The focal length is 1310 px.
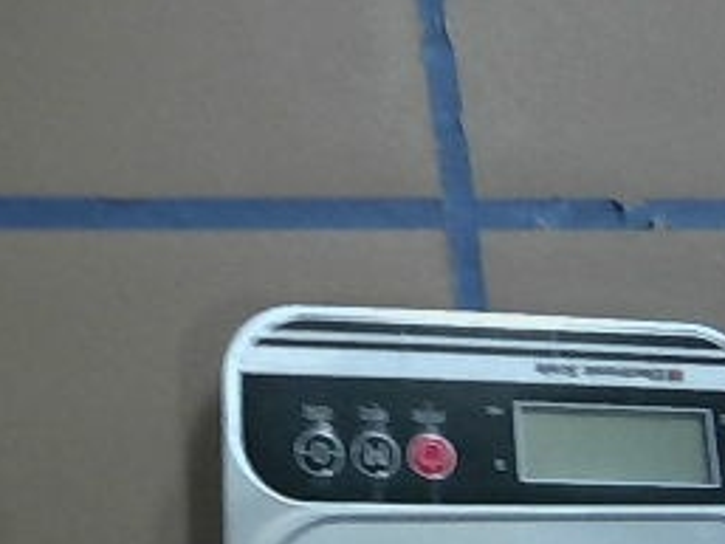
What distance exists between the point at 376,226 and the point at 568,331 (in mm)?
62

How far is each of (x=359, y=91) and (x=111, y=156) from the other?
0.250ft

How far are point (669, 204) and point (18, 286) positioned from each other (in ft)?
0.634

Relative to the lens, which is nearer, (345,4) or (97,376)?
(97,376)

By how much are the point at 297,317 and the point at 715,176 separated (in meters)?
0.145

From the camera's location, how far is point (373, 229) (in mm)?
378

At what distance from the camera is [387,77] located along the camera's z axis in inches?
15.54

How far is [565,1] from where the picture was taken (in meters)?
0.418

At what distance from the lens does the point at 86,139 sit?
367mm

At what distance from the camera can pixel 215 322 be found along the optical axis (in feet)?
1.173

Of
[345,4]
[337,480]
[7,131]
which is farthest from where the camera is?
[345,4]

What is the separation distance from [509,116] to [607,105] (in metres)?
0.032

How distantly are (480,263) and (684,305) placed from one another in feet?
0.203

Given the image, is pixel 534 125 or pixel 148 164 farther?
pixel 534 125

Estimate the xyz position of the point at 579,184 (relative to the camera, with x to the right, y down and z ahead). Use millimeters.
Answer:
(64, -26, 397)

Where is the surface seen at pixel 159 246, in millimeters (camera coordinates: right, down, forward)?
(-56, -7, 361)

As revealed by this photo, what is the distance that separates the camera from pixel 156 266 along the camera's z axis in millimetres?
359

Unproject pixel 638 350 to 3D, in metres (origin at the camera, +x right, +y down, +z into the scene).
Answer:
(0.074, 0.022, 0.360)

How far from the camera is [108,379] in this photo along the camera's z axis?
346mm

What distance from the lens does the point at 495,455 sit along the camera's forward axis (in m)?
0.342

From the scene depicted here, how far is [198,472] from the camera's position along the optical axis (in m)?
0.343

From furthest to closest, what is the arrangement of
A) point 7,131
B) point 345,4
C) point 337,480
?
point 345,4 > point 7,131 > point 337,480
